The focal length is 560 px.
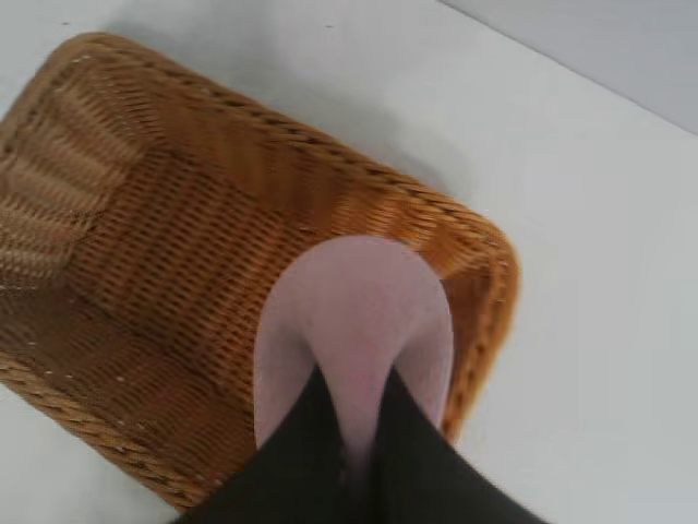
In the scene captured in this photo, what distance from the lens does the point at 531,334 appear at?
0.332 metres

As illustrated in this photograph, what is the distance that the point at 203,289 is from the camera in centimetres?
34.5

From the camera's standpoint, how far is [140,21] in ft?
1.285

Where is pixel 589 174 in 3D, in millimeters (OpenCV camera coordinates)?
(148, -47, 352)

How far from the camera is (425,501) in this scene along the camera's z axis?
6.9 centimetres

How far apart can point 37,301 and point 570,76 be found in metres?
0.356

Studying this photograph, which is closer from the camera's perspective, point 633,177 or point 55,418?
point 55,418

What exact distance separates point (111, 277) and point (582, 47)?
1.083 feet

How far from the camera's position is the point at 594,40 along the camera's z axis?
35.1 cm

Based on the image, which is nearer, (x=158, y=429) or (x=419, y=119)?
(x=158, y=429)

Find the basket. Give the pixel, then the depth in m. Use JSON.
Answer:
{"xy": [143, 251], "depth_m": 0.353}

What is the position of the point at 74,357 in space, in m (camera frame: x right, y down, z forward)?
(-0.145, 0.056, 0.295)

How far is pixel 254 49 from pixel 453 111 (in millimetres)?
142

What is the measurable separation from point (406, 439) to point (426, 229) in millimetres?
213

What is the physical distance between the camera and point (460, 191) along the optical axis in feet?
1.164

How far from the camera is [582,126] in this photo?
35.9 centimetres

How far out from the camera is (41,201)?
33.3 cm

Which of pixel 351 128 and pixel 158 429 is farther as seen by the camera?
pixel 351 128
